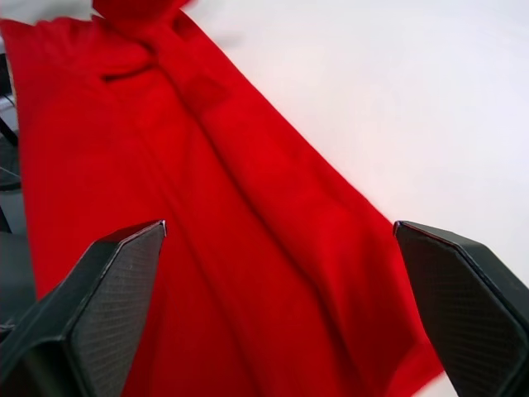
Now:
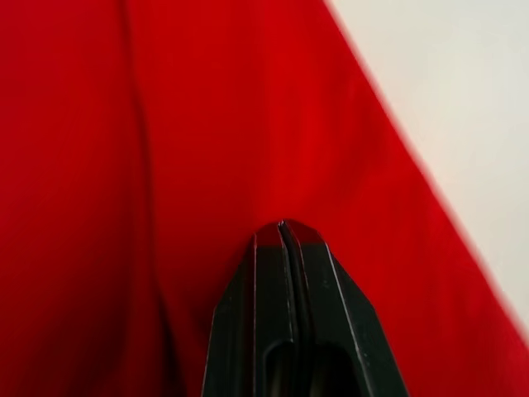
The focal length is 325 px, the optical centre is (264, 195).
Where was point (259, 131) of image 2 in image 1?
[231, 208]
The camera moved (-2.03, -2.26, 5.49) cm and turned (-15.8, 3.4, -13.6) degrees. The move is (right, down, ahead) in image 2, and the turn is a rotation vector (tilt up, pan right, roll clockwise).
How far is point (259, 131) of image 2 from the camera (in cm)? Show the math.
In image 1: (231, 208)
Lens distortion: small
Corrected for the turn = (231, 208) rotated by (15.8, -3.4, 13.6) degrees = (219, 107)
Shift in x = 219 − 259 = -40 px
Pixels from centre = 219 − 264 = -45 px
Depth = (focal length × move right − pixels from centre × move ahead) / shift = (325 × (-2.03) − (-45) × 5.49) / (-40) = (-659.75 − (-247.05)) / (-40) = -412.7 / (-40) = 10.3 cm
